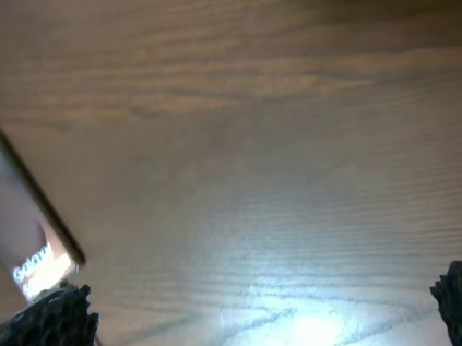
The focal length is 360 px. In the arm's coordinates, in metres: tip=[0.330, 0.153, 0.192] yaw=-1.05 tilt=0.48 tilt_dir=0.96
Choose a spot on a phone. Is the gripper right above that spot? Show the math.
Phone: at (25, 231)
Going straight down, the gripper lands at: (304, 218)
Error right in the picture ≈ -0.268 m
Error up in the picture ≈ -0.021 m
Picture right, in the arm's axes = (cos(yaw), sin(yaw)) = (cos(-1.05), sin(-1.05)) = (0.498, -0.867)
Picture up, in the arm's axes = (-sin(yaw), cos(yaw)) = (0.867, 0.498)
Move = error right × picture right + error up × picture up = -0.268 × (0.498, -0.867) + (-0.021) × (0.867, 0.498) = (-0.152, 0.222) m
Target = tip + move = (0.330, 0.153) + (-0.152, 0.222) = (0.178, 0.375) m
Length of the move = √((-0.152)² + 0.222²) = 0.269 m
Lined up (within 0.02 m)? 0.269 ≥ 0.02, so no
